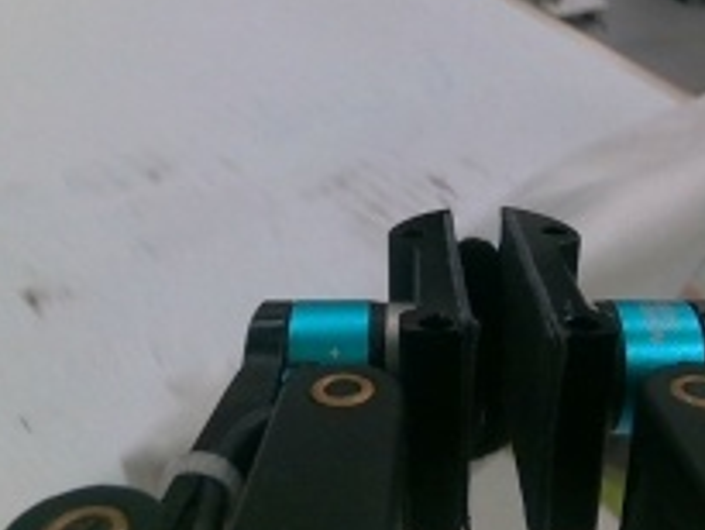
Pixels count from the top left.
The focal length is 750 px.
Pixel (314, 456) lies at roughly 2.5 inches from the camera.
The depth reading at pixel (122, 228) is 9.9 inches.
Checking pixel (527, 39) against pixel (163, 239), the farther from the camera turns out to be pixel (527, 39).
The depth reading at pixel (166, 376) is 8.2 inches.
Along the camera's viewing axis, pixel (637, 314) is 3.4 inches out.
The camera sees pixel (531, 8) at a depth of 25.1 inches.
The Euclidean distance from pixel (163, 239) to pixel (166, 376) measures 2.4 inches.
